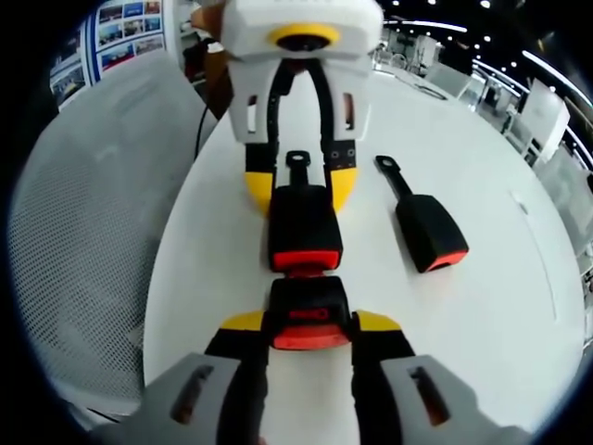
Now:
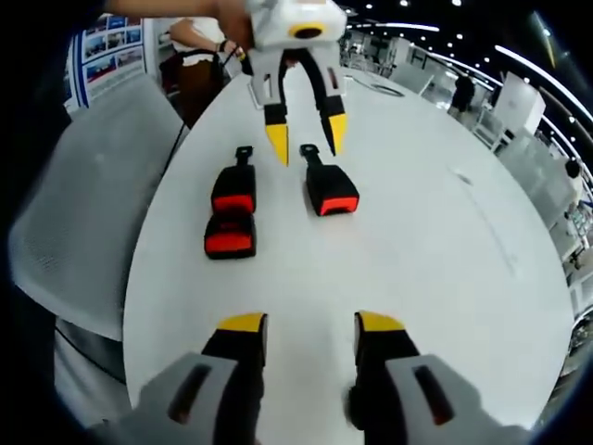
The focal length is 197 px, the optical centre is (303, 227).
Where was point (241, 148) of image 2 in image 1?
[292, 153]
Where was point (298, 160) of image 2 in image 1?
[376, 180]
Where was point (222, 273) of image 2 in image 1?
[295, 366]
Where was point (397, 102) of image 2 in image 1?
[446, 107]
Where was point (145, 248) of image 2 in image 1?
[163, 307]
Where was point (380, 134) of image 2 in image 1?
[449, 149]
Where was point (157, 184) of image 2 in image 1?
[174, 196]
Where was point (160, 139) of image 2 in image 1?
[180, 132]
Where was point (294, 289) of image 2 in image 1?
hidden
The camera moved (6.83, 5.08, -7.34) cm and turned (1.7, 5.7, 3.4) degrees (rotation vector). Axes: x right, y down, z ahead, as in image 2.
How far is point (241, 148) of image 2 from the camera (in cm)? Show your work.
In image 1: (292, 153)
Lens distortion: too large to triangulate
Depth ≈ 29.8 cm
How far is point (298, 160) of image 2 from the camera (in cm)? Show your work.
In image 1: (376, 180)
Lens distortion: too large to triangulate
Depth ≈ 29.0 cm
